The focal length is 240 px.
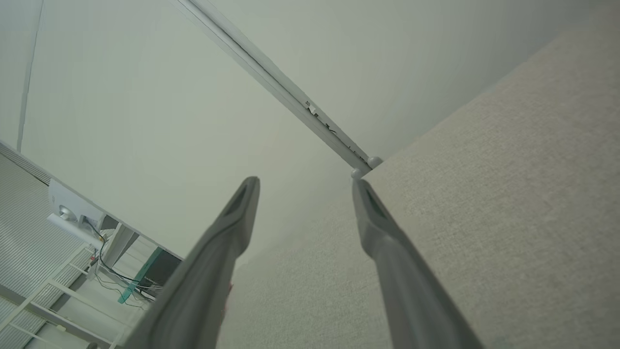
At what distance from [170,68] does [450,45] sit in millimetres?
751

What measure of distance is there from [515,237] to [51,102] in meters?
1.279

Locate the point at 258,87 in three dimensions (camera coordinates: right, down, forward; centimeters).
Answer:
(-14.2, -24.2, 67.5)

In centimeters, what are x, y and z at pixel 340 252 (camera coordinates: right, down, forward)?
(4.4, 11.1, 32.9)

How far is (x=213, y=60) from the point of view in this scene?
0.653 meters

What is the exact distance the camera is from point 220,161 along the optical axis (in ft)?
2.734

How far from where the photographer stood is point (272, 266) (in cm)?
47.5

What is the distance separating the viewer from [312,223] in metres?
0.472

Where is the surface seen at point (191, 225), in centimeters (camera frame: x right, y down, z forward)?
(-51.6, 23.3, 103.9)

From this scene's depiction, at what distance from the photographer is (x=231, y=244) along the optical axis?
3.03 inches

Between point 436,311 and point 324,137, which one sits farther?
point 324,137

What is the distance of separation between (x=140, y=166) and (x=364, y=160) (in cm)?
83.6

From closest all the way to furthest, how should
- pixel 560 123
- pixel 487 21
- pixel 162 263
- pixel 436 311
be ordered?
1. pixel 436 311
2. pixel 560 123
3. pixel 487 21
4. pixel 162 263

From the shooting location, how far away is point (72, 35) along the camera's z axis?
664 millimetres

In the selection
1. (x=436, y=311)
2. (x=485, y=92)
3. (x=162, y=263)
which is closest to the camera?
(x=436, y=311)

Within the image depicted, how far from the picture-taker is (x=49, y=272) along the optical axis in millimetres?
2048

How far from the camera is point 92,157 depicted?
35.90 inches

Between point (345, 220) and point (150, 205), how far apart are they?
97.7 cm

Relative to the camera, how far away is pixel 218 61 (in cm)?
65.3

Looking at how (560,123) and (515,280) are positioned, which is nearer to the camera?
(515,280)

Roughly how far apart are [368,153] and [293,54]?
358 mm

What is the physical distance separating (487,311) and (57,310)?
323.0cm

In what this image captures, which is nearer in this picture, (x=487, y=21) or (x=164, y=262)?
(x=487, y=21)
